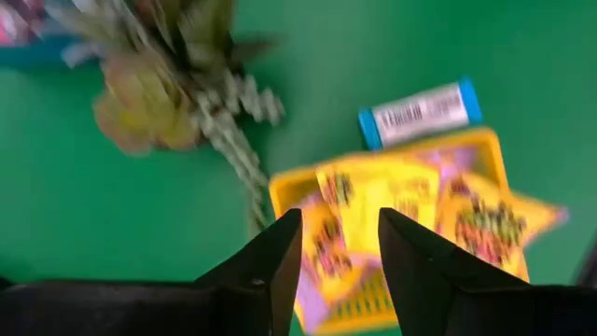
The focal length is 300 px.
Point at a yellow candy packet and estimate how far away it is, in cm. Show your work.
Pixel: (369, 183)
Endpoints: (337, 215), (438, 187)
Apparent size = √((438 - 337)² + (215 - 187)²) = 105 px
True size ≈ 6.8 cm
Depth = focal length · true size / apparent size = 300 · 6.8 / 105 = 19.4 cm
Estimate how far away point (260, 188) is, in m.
0.268
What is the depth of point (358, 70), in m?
0.257
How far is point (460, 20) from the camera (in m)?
0.247
